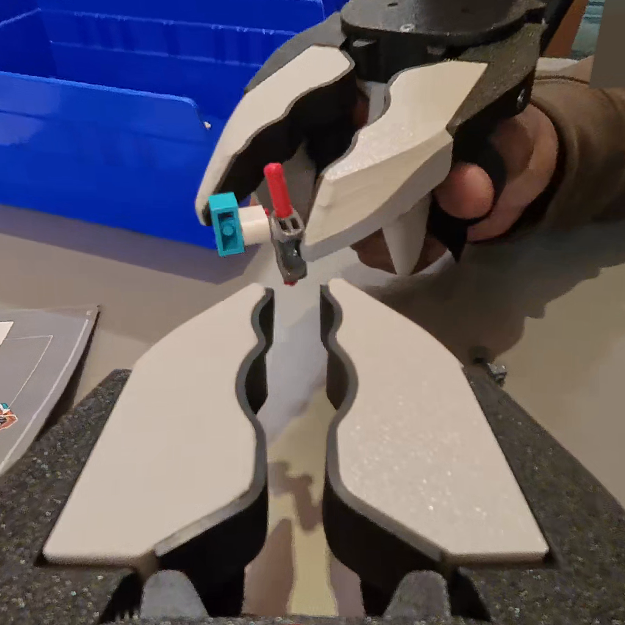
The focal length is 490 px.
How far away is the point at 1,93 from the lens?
11.02 inches

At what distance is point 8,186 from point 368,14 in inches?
11.04

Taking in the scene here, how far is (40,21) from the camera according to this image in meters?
0.456

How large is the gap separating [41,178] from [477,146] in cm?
28.8

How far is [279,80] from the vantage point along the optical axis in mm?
182

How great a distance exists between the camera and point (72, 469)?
0.073m

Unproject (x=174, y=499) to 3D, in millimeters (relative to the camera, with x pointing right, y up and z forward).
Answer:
(-20, -27, 69)

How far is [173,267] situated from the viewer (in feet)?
1.027

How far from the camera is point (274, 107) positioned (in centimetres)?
17.0

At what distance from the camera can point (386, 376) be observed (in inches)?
3.66

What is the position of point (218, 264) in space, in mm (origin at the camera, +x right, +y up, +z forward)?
(-61, 30, 316)

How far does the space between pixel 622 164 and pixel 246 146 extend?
21.9 centimetres

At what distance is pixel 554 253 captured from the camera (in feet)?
1.065

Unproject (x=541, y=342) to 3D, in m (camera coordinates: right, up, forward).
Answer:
(0.123, -0.017, 0.269)

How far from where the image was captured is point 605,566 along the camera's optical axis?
2.46 inches

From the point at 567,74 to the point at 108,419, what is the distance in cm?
32.1
